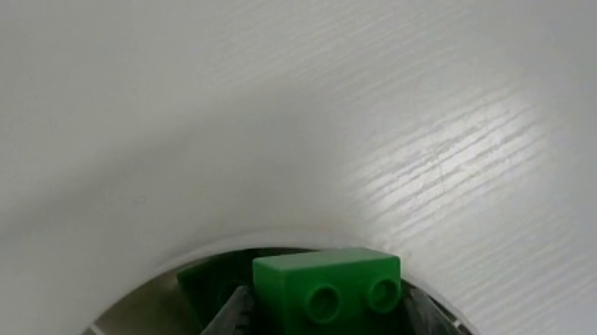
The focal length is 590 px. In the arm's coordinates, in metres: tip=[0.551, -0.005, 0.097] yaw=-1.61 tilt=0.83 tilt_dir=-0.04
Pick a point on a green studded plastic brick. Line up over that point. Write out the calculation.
Green studded plastic brick: at (326, 326)
Going straight down, the gripper lands at: (331, 304)
Error right in the image ≈ -0.001 m
Error up in the image ≈ -0.002 m
Image right, in the arm's axes = (cos(yaw), sin(yaw)) = (cos(-1.61), sin(-1.61)) = (-0.039, -0.999)
Image up, in the arm's axes = (-sin(yaw), cos(yaw)) = (0.999, -0.039)
Move = error right × image right + error up × image up = -0.001 × (-0.039, -0.999) + (-0.002) × (0.999, -0.039) = (-0.002, 0.001) m
New position = tip + move = (0.551, -0.005) + (-0.002, 0.001) = (0.549, -0.004) m
Distance to move = √((-0.002)² + 0.001²) = 0.002 m
Lined up already (within 0.02 m)? 0.002 < 0.02, so yes
